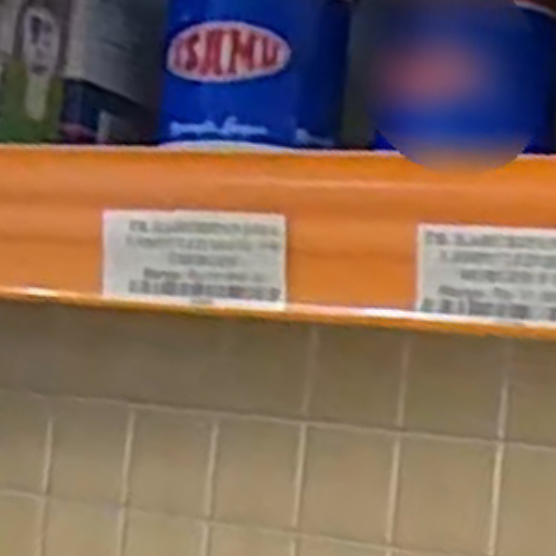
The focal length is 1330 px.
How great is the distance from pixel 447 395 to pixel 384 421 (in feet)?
0.120

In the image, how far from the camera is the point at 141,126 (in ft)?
1.583

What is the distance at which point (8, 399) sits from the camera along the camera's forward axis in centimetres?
78.2

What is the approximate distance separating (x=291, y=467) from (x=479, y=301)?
0.413 metres

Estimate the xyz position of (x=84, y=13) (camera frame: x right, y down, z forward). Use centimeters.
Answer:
(-6.7, -9.1, 46.1)

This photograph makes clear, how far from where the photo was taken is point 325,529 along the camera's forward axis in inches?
27.80

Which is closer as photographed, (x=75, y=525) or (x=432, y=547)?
(x=432, y=547)

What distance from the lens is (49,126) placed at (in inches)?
17.58

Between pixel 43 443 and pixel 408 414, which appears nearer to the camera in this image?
pixel 408 414

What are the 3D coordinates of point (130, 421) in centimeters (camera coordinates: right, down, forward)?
(-8.4, 8.2, 75.0)

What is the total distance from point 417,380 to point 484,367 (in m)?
0.035

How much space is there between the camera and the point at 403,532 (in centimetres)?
69.1

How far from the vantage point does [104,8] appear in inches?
18.20

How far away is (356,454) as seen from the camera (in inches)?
27.73

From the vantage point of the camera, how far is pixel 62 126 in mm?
453

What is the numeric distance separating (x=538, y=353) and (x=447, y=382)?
5.0 centimetres

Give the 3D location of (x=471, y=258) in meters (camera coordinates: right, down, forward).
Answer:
(0.045, -0.004, 0.312)

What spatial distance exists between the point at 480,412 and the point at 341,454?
0.079m

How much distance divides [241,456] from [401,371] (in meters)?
0.102

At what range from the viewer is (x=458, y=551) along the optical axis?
2.224ft
